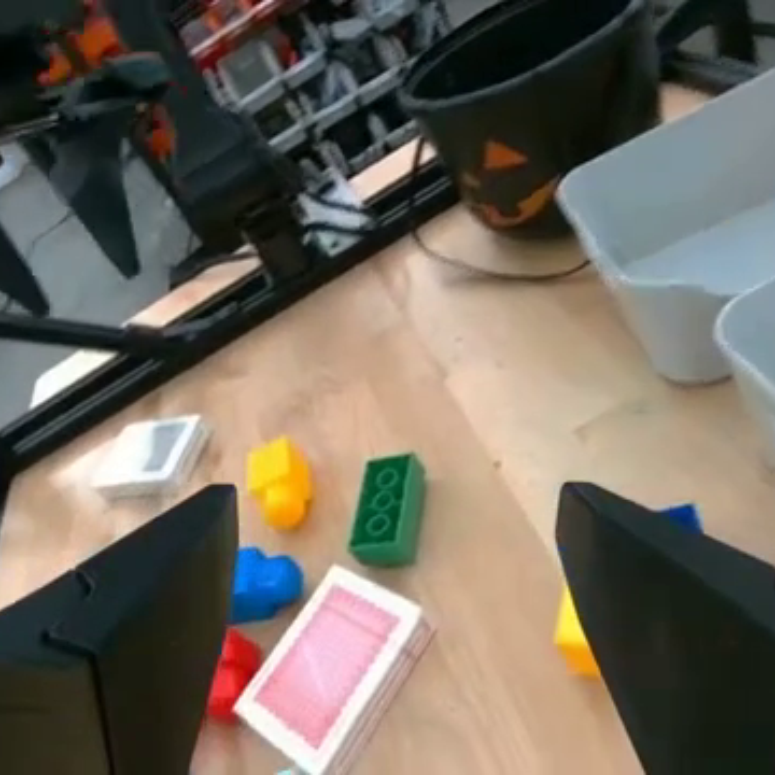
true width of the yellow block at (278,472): 1.5in
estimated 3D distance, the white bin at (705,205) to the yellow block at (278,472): 12.5in
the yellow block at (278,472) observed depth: 17.6in
